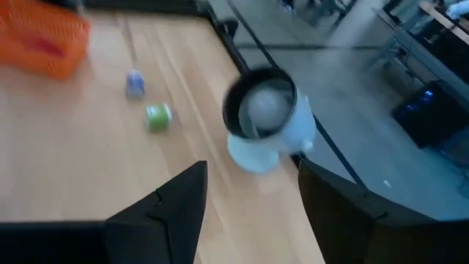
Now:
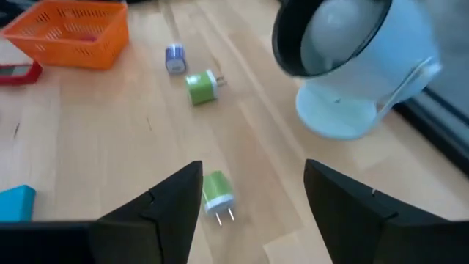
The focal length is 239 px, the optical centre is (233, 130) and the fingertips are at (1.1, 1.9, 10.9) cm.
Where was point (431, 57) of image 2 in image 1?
[309, 137]
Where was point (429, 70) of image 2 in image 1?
[307, 144]
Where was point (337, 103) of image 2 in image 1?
[256, 149]
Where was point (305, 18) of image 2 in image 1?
[242, 94]
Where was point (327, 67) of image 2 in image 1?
[254, 131]
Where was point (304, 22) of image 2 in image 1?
[241, 96]
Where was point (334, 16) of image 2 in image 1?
[263, 103]
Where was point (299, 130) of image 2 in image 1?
[228, 162]
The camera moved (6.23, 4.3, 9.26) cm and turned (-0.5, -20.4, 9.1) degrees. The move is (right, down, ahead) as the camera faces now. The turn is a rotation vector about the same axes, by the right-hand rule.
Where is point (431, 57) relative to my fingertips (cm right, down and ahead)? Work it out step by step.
Match in image 1: (309, 137)
Lens distortion: small
With the camera's turn undone = (309, 137) rotated by (0.5, 20.4, -9.1) degrees = (420, 114)
Disparity in y = 114 − 57 = 57 px
Pixels from centre = 114 − 130 = -16 px
Depth = (focal length × move down − pixels from centre × move ahead) / disparity = (239 × 4.3 − (-16) × 9.26) / 57 = (1027.7 − (-148.16)) / 57 = 1175.86 / 57 = 20.6 cm
Right of the camera ≈ 17.3 cm
Down from the camera ≈ -6.4 cm
From the fingertips = (right, down, depth) − fingertips = (17.3, -6.4, 20.6) − (1.1, 1.9, 10.9) = (16.2, -8.3, 9.7) cm
Would closing now pinch that exact spot? no
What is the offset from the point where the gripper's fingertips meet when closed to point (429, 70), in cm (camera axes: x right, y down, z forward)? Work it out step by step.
Match in image 1: (307, 144)
Lens distortion: small
With the camera's turn undone = (307, 144) rotated by (0.5, 20.4, -9.1) degrees = (418, 122)
Disparity in y = 122 − 70 = 52 px
Pixels from centre = 122 − 130 = -8 px
Depth = (focal length × move down − pixels from centre × move ahead) / disparity = (239 × 4.3 − (-8) × 9.26) / 52 = (1027.7 − (-74.08)) / 52 = 1101.78 / 52 = 21.2 cm
Right of the camera ≈ 17.6 cm
Down from the camera ≈ -5.4 cm
From the fingertips = (right, down, depth) − fingertips = (17.6, -5.4, 21.2) − (1.1, 1.9, 10.9) = (16.5, -7.3, 10.3) cm
Would closing now pinch that exact spot? no
